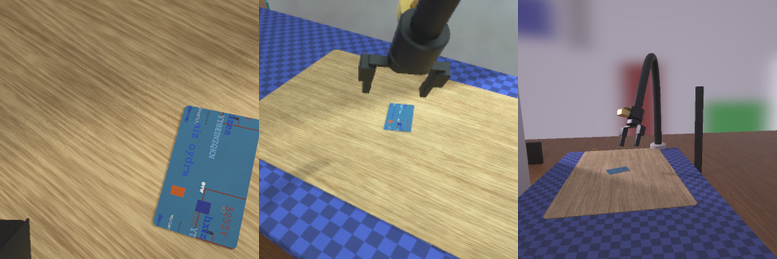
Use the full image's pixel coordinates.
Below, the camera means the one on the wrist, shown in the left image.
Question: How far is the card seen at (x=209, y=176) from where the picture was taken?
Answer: The card seen at (x=209, y=176) sits about 20.5 centimetres away.

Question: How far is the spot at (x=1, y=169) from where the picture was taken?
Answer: The spot at (x=1, y=169) sits about 24.7 centimetres away.

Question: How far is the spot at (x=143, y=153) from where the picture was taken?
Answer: The spot at (x=143, y=153) sits about 22.2 centimetres away.

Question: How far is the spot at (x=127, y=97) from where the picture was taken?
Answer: The spot at (x=127, y=97) sits about 23.9 centimetres away.

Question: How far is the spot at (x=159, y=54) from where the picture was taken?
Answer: The spot at (x=159, y=54) sits about 24.3 centimetres away.

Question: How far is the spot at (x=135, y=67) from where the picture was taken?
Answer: The spot at (x=135, y=67) sits about 24.5 centimetres away.

